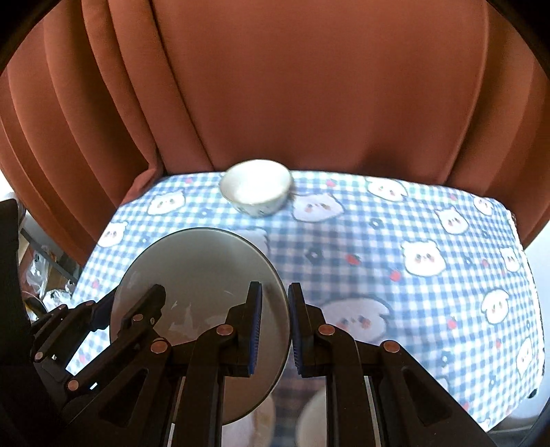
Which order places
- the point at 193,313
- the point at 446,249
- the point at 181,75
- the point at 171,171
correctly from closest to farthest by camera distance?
1. the point at 193,313
2. the point at 181,75
3. the point at 446,249
4. the point at 171,171

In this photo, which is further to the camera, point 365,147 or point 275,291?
point 365,147

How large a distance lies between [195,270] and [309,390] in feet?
0.700

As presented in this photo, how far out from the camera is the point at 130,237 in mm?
391

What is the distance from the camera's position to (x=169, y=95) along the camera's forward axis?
31.0cm

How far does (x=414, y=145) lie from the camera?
1.156 feet

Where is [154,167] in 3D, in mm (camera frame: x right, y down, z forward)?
(-287, -164, 435)

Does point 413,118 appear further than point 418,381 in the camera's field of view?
Yes

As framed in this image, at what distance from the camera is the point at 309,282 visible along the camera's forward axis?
311mm

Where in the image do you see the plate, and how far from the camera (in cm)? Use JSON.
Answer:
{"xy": [196, 275], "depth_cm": 14.4}

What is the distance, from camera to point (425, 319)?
250 millimetres

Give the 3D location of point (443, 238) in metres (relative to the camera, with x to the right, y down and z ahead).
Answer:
(0.355, 0.005, 0.337)

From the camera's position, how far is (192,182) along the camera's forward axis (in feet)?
1.580

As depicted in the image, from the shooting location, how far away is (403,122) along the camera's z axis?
320 millimetres

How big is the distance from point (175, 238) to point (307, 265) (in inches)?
9.17

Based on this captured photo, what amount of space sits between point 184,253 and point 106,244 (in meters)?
0.411

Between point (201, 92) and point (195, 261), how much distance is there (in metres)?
0.354

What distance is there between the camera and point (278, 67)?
27.8 cm
